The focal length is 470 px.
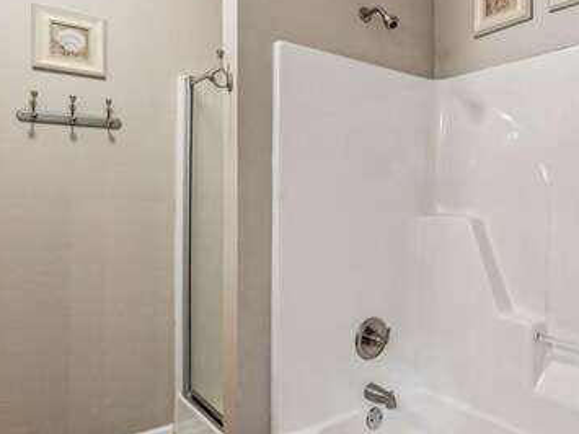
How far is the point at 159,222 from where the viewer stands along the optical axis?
2.63m

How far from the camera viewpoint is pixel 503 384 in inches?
62.7

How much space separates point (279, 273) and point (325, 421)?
563 mm

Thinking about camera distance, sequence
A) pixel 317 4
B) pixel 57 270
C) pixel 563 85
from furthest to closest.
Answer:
1. pixel 57 270
2. pixel 317 4
3. pixel 563 85

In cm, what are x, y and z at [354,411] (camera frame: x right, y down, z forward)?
(25, 72, 175)

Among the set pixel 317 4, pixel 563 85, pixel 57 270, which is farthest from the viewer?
pixel 57 270

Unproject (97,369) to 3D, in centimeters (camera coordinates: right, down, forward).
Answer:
(-89, 73, 251)

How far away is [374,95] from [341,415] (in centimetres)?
120

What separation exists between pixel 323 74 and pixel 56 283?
1595mm

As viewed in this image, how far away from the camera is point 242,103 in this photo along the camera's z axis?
5.21 ft

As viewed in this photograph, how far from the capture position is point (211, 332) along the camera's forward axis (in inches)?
96.3

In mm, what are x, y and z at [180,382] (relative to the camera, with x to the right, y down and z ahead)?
(-545, 866, 2657)

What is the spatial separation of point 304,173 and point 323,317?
516mm

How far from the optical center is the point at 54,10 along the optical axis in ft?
7.76

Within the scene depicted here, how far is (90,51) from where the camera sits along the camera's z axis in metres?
2.45

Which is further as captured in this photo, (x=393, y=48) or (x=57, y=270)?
(x=57, y=270)

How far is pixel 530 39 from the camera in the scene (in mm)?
1599

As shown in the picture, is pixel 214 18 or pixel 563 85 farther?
pixel 214 18

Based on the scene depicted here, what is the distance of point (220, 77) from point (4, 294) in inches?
51.8

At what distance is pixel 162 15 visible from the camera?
260cm

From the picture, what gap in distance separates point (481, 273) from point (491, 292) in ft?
0.26

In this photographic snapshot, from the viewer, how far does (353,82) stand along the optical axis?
1.75m
